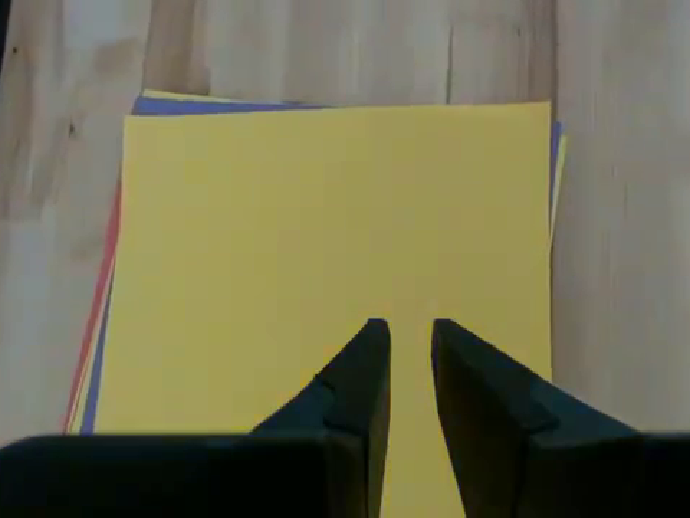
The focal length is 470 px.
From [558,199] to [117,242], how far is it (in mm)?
247

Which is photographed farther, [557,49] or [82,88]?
[82,88]

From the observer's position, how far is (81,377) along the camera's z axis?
0.882 ft

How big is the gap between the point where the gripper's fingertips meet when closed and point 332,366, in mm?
35

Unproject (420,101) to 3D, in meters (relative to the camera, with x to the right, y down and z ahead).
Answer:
(0.042, -0.087, 0.256)

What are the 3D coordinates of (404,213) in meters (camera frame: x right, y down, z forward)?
(0.032, -0.024, 0.248)

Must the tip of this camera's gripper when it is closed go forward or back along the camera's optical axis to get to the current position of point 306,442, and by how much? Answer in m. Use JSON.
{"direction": "back", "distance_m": 0.074}

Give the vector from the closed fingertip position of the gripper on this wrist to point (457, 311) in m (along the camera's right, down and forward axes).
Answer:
(0.041, 0.006, 0.125)

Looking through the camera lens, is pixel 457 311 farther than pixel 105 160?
No

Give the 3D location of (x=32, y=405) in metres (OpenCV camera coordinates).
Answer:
(-0.178, 0.083, 0.273)

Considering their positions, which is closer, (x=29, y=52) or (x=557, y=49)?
(x=557, y=49)

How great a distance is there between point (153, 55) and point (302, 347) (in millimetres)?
202

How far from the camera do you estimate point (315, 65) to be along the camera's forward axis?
0.272 meters

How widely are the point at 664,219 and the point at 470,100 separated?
117 mm

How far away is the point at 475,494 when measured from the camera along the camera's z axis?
7.6cm

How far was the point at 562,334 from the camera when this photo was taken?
22.4cm

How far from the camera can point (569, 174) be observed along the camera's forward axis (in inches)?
9.25

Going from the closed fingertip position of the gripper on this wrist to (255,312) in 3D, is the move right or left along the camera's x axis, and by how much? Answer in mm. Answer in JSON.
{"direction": "left", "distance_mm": 65}

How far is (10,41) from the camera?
31.5cm

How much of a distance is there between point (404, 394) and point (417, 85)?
0.167m

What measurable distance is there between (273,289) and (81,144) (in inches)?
6.12

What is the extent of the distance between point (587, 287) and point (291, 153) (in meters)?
0.173

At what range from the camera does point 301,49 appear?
275 millimetres

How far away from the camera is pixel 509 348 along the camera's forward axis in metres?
0.226

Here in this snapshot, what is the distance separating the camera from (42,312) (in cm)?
28.1
